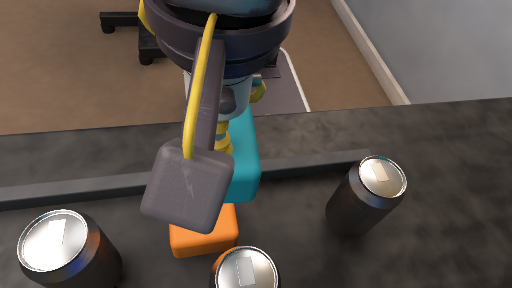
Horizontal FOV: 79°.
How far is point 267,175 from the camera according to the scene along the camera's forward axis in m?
0.456

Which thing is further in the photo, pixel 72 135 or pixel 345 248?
pixel 72 135

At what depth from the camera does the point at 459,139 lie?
566 mm

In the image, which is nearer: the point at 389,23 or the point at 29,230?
the point at 29,230

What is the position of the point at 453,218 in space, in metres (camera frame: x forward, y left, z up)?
(0.468, -0.297, -0.112)

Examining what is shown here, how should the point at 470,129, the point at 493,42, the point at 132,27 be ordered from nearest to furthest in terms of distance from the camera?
the point at 470,129 < the point at 493,42 < the point at 132,27

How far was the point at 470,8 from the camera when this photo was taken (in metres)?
1.237

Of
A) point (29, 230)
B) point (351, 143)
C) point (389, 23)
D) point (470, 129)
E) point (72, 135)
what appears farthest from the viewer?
point (389, 23)

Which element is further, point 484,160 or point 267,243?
point 484,160

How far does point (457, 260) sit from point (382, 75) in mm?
1520

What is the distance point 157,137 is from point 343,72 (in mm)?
1546

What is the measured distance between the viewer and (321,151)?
51.3 cm

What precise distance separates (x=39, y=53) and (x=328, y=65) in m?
1.577

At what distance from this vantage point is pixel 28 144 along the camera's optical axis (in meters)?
0.457

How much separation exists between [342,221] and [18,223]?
0.408m

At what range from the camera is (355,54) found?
1.942 metres

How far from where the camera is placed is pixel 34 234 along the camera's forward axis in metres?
0.272

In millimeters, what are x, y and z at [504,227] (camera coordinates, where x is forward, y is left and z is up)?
(469, -374, -126)

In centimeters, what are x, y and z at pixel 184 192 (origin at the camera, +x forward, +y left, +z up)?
(9.3, 2.1, -1.5)

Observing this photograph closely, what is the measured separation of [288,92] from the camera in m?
1.308

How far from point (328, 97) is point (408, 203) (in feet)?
4.159

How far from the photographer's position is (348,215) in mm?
379

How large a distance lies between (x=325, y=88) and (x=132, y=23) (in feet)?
3.767
